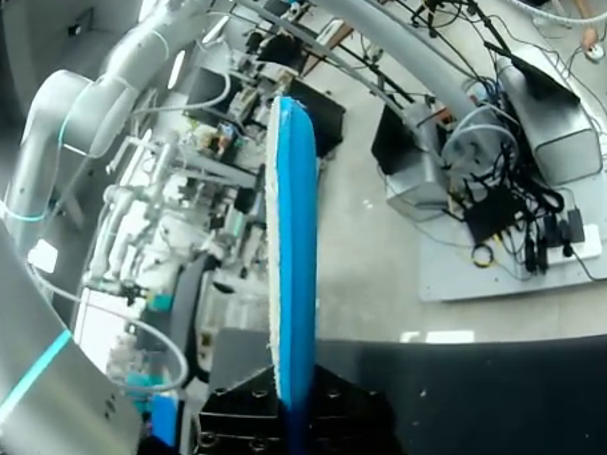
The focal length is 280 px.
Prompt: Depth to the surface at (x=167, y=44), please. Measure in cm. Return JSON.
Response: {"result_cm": 43.2}

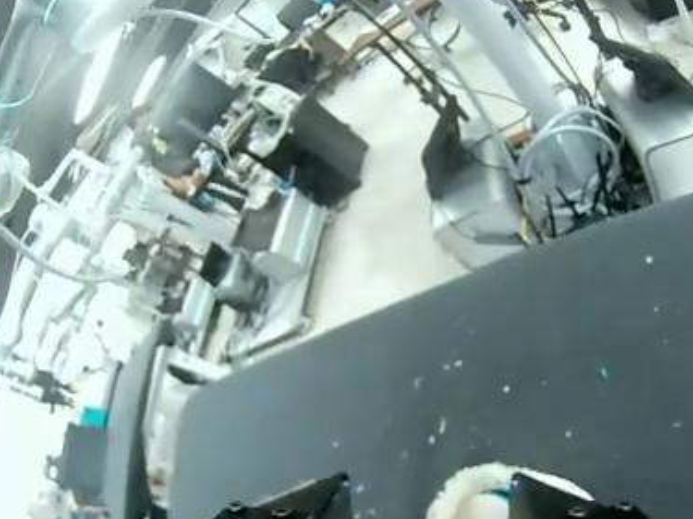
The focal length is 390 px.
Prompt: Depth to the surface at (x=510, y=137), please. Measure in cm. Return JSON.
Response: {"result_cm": 114.1}

